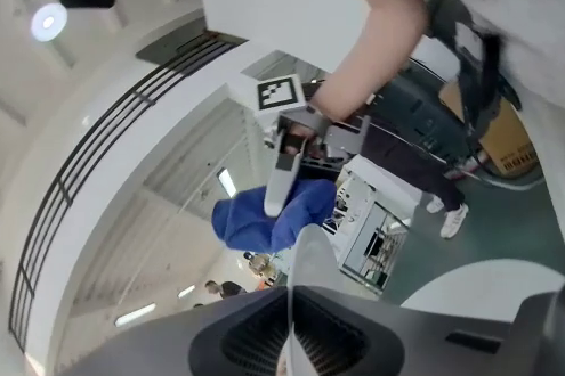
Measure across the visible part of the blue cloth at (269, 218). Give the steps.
True size ≈ 14.8 cm
Endpoints: (214, 228), (332, 208)
Size in the image = √((332 − 214)² + (228 − 208)²) = 120 px
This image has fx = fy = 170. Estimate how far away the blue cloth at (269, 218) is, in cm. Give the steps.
Distance = focal length × true size ÷ size in the image = 170 × 14.8 ÷ 120 = 21.0 cm
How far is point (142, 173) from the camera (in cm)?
130.3
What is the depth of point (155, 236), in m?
2.45
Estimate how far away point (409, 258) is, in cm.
128.1
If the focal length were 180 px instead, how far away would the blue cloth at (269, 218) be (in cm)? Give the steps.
Distance = focal length × true size ÷ size in the image = 180 × 14.8 ÷ 120 = 22.2 cm
